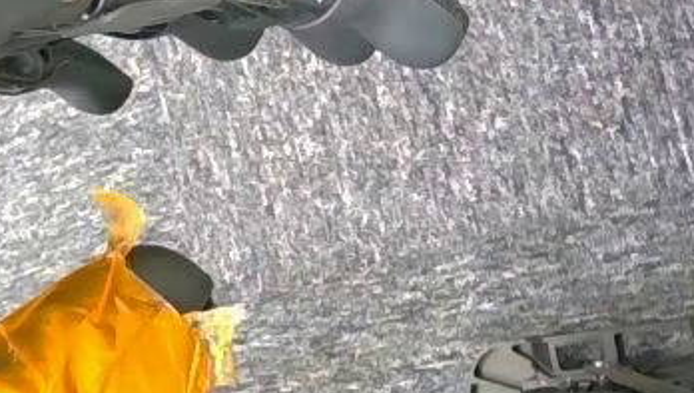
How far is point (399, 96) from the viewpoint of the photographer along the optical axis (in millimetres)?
456

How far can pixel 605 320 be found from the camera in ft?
1.324

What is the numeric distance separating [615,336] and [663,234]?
48 mm

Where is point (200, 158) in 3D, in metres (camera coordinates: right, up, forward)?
(-0.091, 0.023, 0.528)

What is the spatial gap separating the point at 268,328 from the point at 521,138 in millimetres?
181

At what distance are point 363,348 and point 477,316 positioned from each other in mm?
68

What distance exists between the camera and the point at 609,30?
402 millimetres

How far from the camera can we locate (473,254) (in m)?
0.436

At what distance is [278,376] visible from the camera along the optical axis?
500 millimetres

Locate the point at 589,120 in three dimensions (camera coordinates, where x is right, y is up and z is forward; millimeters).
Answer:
(104, 32, 406)

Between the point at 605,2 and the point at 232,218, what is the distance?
232mm

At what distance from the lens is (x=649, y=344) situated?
39.2 cm

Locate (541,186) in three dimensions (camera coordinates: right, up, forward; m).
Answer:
(0.087, 0.004, 0.418)

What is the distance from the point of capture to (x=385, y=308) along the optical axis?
0.463m

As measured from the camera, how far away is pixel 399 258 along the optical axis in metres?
0.458

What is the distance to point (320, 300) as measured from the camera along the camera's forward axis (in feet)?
1.586

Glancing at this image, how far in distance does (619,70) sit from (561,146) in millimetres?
40

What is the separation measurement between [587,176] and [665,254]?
0.154 feet
